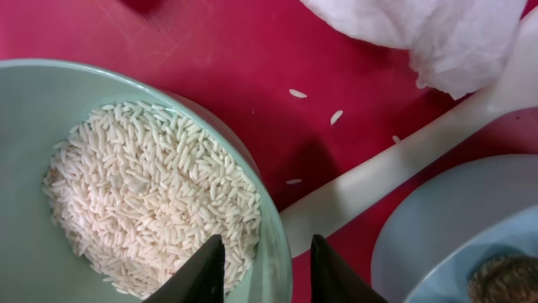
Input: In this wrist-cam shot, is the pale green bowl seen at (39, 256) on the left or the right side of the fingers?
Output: Left
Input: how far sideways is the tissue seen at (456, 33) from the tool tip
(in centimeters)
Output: Right by 4.1 cm
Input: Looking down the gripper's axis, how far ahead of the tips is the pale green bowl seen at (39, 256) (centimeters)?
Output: 1.3 cm
